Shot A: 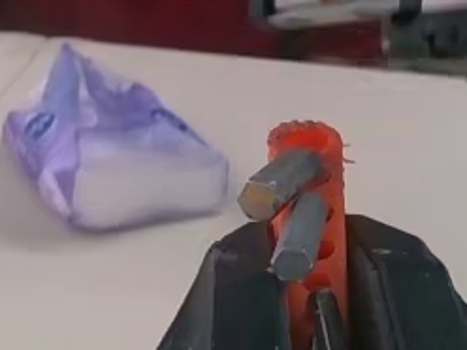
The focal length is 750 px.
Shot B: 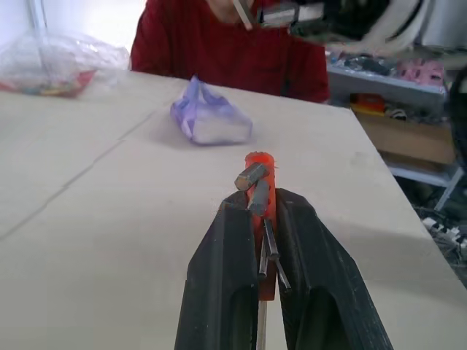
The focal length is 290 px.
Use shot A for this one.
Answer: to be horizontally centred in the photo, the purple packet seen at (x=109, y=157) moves right.
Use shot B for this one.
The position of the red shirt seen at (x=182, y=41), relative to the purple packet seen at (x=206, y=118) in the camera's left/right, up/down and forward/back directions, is 4.0 in to the left, 11.3 in up and 15.2 in forward.
